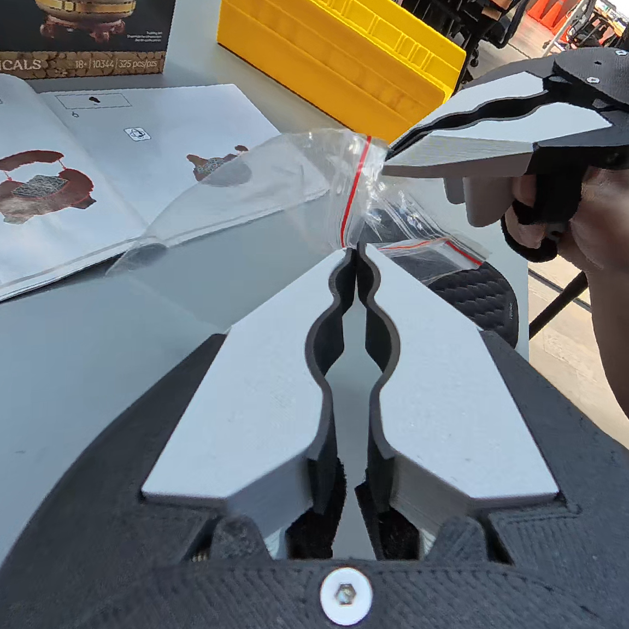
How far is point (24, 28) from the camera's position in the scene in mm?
337

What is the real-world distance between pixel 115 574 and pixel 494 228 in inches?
21.88

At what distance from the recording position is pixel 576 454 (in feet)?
0.220

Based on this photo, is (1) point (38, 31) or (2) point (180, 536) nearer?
(2) point (180, 536)

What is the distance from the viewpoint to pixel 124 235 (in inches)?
12.18

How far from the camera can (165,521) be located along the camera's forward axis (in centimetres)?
6.6

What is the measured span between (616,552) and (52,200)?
0.339m

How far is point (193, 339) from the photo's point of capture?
29.2 cm

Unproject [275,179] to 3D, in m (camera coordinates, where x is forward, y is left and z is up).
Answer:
(0.147, 0.012, 0.046)

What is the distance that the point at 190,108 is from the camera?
430 millimetres

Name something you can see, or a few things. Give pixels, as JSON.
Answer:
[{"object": "clear zip bag", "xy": [266, 196]}]

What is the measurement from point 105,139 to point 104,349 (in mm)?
193

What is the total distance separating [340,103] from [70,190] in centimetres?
33.5

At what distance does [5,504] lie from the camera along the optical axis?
21.3cm

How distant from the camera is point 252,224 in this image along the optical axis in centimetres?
35.7

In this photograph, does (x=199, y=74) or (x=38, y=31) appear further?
(x=199, y=74)

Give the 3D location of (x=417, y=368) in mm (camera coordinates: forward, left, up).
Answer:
(86, -21, -10)
